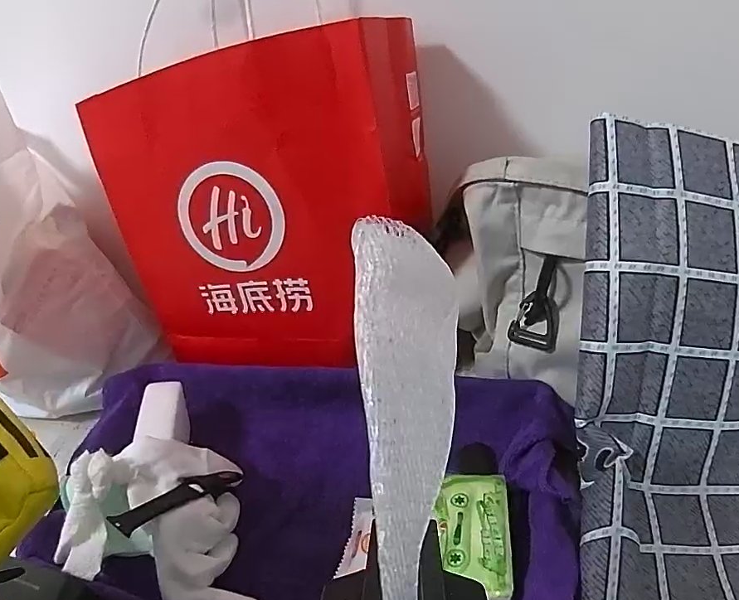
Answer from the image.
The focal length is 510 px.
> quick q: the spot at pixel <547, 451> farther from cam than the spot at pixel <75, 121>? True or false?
False
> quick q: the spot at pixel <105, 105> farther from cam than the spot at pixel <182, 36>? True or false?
False
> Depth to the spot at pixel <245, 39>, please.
403 millimetres
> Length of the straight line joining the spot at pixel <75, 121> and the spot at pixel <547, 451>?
536 millimetres
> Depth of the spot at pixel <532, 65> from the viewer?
374 millimetres
